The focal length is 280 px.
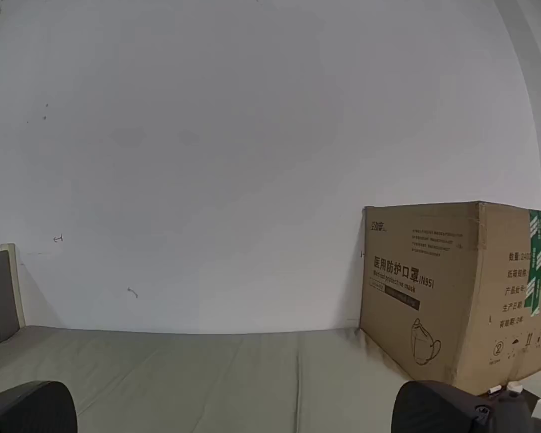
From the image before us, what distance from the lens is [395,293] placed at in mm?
864

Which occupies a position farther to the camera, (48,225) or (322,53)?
(322,53)

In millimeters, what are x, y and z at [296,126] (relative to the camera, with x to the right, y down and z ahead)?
(108, -353, 1087)

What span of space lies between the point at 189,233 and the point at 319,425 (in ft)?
2.56

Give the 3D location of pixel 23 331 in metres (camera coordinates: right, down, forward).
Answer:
(-1.032, 0.461, 0.812)

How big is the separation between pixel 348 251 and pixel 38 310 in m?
1.38

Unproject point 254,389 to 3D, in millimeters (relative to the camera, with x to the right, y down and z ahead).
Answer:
(-32, 444, 640)

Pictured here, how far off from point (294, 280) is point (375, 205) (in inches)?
17.95

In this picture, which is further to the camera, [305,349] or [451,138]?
[451,138]

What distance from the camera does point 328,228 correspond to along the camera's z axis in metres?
1.11

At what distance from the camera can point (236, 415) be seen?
52.9cm

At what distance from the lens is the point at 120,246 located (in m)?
0.99

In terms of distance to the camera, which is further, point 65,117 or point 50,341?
point 65,117

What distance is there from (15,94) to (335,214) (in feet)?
5.18

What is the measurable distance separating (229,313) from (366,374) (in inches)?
22.28

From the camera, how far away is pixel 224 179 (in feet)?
3.44

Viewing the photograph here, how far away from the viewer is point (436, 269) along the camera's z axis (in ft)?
2.20

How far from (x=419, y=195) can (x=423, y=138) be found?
0.26m

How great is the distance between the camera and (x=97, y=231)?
3.204 ft

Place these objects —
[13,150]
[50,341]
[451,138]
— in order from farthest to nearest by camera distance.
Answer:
[451,138], [13,150], [50,341]

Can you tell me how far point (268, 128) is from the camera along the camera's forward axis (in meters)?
1.07

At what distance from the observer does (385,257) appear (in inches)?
37.61

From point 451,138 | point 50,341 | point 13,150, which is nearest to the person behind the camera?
point 50,341
